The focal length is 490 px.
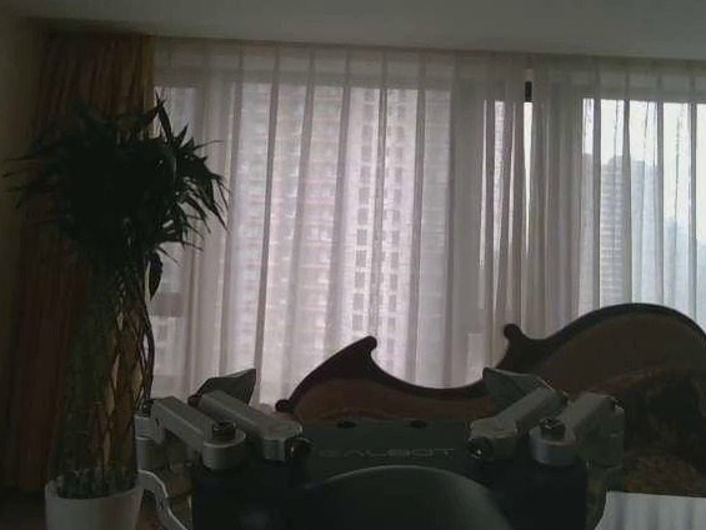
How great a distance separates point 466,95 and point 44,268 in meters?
2.264

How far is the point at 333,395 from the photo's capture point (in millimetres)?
1830

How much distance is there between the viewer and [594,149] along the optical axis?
2590mm

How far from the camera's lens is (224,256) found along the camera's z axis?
2.507 meters

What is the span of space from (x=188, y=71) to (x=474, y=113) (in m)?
1.518

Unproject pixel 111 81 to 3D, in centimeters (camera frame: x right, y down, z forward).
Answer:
(-119.4, -90.8, 241.2)

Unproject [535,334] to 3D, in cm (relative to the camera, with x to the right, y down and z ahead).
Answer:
(91.7, 34.8, 248.5)

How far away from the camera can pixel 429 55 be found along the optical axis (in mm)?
2588

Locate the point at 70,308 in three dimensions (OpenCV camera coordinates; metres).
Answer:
(-1.340, 0.205, 2.311)

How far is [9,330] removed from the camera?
2.310m

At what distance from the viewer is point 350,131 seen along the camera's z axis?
2.556 meters

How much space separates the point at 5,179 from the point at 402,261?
1.903 m

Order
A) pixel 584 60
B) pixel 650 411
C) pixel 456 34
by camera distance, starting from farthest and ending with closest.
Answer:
1. pixel 584 60
2. pixel 456 34
3. pixel 650 411

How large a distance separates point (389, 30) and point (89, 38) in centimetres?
148.9

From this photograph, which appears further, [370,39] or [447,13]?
[370,39]

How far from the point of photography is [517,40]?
2324 mm

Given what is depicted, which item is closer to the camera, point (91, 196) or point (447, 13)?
point (91, 196)

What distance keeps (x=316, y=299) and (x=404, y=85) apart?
3.942 ft

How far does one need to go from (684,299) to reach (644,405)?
120.3cm

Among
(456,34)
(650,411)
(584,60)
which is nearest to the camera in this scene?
(650,411)

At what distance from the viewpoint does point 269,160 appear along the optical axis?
2542 mm

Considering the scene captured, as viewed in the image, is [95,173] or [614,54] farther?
[614,54]

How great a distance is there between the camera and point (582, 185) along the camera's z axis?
2.576m
